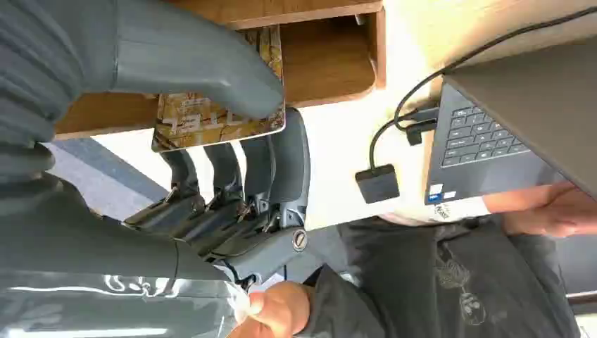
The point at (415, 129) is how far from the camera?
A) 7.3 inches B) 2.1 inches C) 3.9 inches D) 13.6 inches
D
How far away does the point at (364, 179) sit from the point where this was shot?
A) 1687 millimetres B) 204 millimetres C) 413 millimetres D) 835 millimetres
C
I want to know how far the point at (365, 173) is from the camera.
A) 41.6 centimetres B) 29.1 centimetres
A
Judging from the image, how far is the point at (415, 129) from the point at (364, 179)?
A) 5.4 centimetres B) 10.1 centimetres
B
